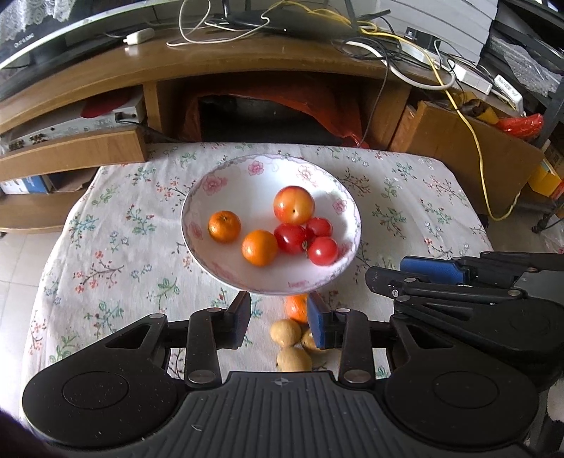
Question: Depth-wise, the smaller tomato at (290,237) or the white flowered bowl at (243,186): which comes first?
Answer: smaller tomato

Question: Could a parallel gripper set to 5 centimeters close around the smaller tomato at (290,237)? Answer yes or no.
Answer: yes

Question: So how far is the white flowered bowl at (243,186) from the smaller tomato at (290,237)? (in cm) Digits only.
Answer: 10.1

